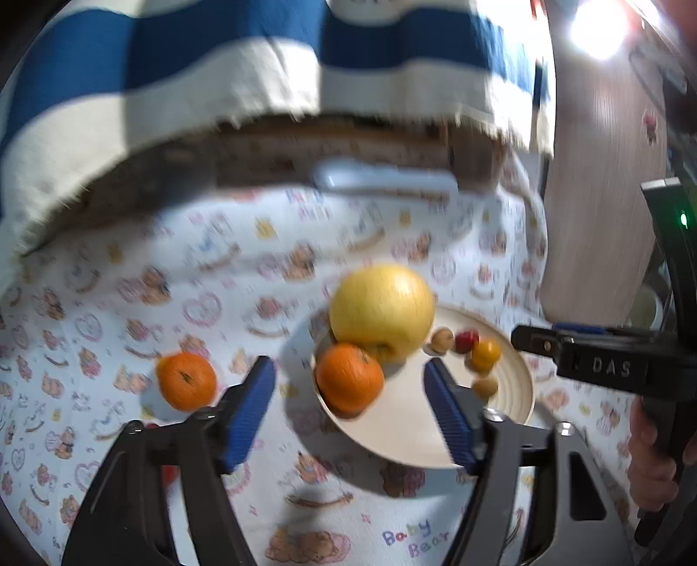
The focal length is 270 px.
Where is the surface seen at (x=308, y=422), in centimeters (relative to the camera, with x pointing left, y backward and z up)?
(3.0, -18.5, -10.1)

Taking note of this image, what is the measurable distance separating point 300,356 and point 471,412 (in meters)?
0.196

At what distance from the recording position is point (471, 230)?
0.300m

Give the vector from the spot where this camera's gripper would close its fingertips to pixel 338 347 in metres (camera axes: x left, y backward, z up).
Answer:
(0.006, -0.063, -0.007)

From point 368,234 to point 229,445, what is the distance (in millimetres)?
212

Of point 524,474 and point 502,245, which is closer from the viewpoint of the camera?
point 524,474

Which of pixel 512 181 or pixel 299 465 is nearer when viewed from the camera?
pixel 299 465

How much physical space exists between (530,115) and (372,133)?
0.224 metres

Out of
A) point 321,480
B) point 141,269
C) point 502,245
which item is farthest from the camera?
point 502,245

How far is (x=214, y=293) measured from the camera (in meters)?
0.210

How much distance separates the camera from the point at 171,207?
17.4cm

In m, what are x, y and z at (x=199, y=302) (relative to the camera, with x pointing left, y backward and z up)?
(0.128, -0.207, -0.010)

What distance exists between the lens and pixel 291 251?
0.221 metres

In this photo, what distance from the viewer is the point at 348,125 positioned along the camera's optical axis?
0.331m

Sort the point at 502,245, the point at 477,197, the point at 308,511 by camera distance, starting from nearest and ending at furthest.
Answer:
the point at 308,511 → the point at 477,197 → the point at 502,245

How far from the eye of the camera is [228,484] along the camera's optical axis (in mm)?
131

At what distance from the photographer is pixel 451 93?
0.159 metres

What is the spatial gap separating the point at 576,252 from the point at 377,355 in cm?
33.6

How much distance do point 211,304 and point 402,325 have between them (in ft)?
0.528

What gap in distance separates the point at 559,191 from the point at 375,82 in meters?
0.304

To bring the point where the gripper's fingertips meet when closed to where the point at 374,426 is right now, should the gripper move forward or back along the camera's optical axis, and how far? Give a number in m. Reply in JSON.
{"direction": "forward", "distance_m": 0.049}

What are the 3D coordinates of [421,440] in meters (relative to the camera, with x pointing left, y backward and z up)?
(-0.054, -0.168, -0.109)

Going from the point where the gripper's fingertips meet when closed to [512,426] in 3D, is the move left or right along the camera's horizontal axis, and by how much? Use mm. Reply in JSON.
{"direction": "right", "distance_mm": 50}

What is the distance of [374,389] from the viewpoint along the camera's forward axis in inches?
6.99

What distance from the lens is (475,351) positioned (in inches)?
8.97

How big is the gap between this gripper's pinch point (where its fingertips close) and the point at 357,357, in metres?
0.057

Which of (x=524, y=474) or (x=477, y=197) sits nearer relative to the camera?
(x=524, y=474)
